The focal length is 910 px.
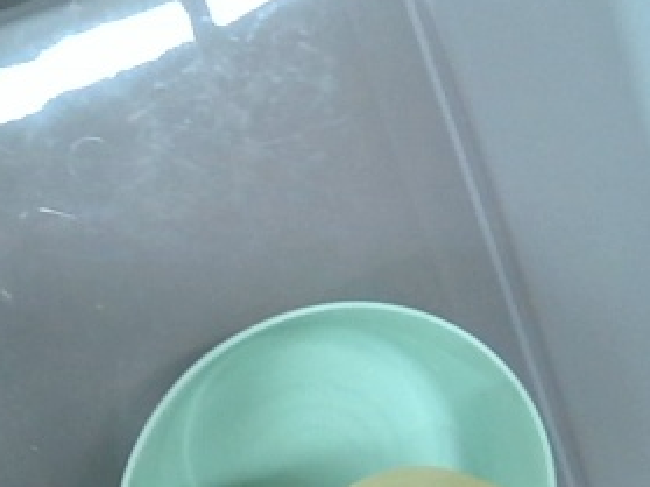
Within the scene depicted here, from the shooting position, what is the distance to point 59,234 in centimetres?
25.8

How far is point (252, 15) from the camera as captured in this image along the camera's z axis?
26.5cm

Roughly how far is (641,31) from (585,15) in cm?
1.9

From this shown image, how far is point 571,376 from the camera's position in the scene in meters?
0.28

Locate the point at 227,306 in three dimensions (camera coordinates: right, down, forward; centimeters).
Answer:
(-2.9, 1.9, 27.0)

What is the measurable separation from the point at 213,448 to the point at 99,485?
0.04m

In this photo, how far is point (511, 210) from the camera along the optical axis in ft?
0.92

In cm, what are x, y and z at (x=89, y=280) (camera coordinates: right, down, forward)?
(-6.8, 1.1, 26.0)

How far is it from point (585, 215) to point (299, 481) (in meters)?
0.12

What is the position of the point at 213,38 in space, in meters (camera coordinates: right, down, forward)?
(-0.031, -0.057, 0.263)

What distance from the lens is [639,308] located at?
0.23 metres

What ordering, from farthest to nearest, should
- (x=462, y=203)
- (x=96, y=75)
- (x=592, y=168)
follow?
(x=462, y=203), (x=96, y=75), (x=592, y=168)

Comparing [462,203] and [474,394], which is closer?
[474,394]

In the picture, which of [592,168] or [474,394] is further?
[474,394]

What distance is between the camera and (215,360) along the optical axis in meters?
0.26

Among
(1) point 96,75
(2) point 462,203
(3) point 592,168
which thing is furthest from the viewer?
(2) point 462,203

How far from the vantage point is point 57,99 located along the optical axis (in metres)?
0.26

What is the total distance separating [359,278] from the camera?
27.8 centimetres

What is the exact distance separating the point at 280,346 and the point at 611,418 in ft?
0.34

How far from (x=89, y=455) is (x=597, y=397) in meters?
0.15

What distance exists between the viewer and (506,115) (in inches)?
10.31

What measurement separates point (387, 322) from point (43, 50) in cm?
12.0
